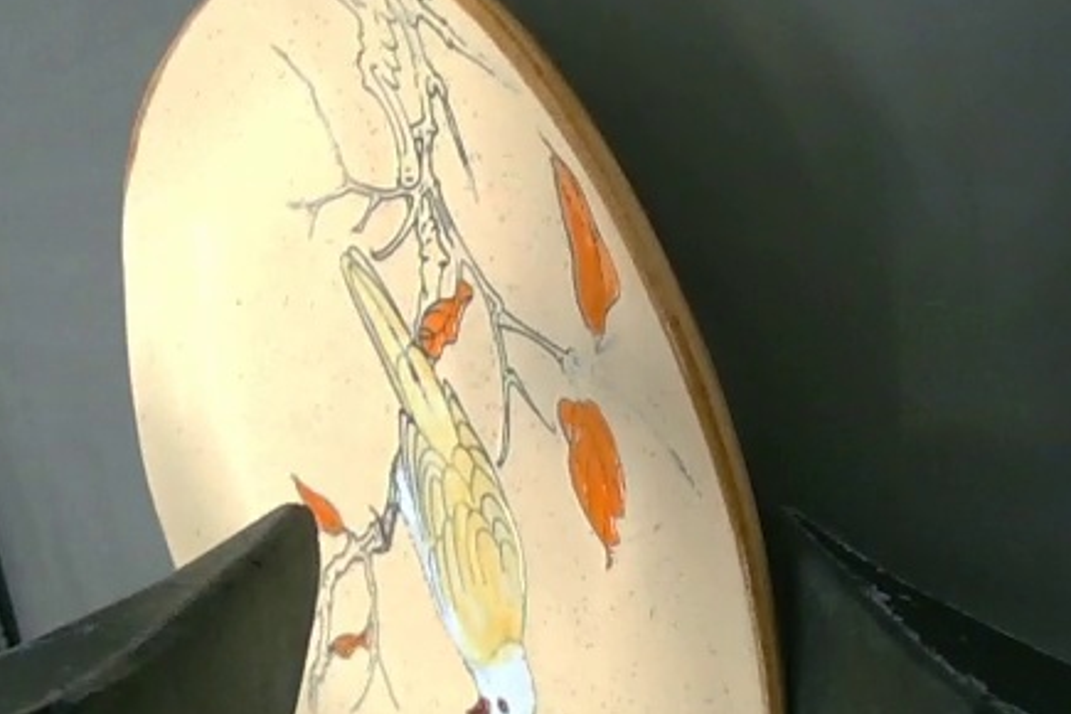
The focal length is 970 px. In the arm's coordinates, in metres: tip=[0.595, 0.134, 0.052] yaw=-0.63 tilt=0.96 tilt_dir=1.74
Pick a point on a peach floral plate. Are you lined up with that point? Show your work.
Peach floral plate: at (409, 321)
Where the gripper would land, going straight down: (591, 502)
Error right in the image ≈ -0.050 m
Error up in the image ≈ 0.022 m
Image right, in the arm's axes = (cos(yaw), sin(yaw)) = (cos(-0.63), sin(-0.63)) = (0.808, -0.589)
Image up, in the arm's axes = (-sin(yaw), cos(yaw)) = (0.589, 0.808)
Move = error right × image right + error up × image up = -0.050 × (0.808, -0.589) + 0.022 × (0.589, 0.808) = (-0.027, 0.047) m
Target = tip + move = (0.595, 0.134) + (-0.027, 0.047) = (0.568, 0.181) m
Length of the move = √((-0.027)² + 0.047²) = 0.054 m
Lined up (within 0.02 m)? 0.054 ≥ 0.02, so no
